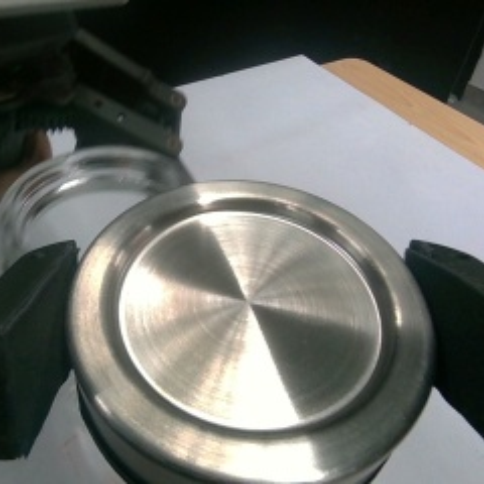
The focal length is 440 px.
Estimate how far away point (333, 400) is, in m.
0.069
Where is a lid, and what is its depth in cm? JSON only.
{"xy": [249, 323], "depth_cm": 7.8}
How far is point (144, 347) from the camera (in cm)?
7.4
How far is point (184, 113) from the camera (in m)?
0.491
